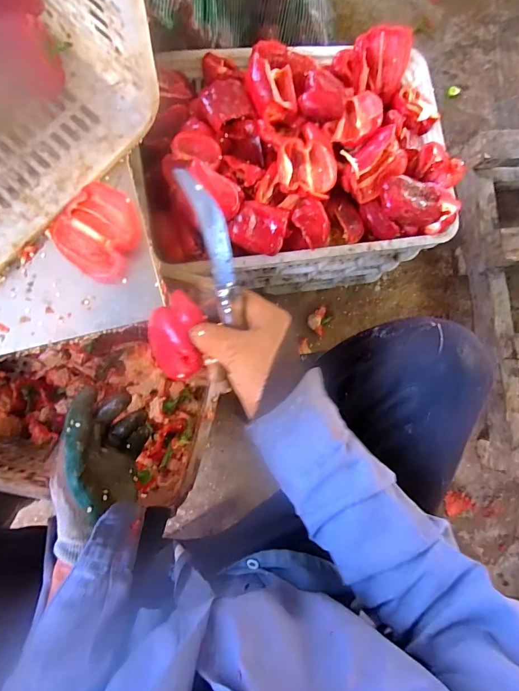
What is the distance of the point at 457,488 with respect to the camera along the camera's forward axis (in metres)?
0.904

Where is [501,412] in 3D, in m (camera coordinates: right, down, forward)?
(0.519, 0.143, 0.831)

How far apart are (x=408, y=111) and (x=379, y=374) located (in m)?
0.474

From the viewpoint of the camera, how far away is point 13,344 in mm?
431

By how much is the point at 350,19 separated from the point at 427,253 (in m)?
0.615

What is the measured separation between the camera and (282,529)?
43.0 centimetres

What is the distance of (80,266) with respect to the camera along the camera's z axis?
446mm

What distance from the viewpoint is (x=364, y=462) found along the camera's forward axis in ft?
1.084

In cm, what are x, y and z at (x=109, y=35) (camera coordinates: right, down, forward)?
(-15.0, -31.0, 38.6)

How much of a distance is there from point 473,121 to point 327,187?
2.319 ft

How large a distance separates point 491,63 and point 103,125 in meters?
1.094

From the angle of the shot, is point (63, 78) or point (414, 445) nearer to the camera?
point (414, 445)

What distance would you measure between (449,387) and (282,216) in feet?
1.066

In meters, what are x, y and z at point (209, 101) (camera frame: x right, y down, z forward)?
(-0.071, -0.347, 0.548)

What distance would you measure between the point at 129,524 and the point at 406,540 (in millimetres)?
272

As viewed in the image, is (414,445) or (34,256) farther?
(34,256)

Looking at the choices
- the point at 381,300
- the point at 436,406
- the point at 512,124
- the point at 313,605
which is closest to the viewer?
the point at 313,605

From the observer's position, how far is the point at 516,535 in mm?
921

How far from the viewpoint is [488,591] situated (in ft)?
1.007

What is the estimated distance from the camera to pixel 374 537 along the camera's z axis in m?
0.338

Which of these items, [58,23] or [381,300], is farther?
[381,300]

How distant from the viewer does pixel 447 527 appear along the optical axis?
0.370 m

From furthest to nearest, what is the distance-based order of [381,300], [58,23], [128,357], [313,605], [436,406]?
1. [381,300]
2. [128,357]
3. [58,23]
4. [436,406]
5. [313,605]
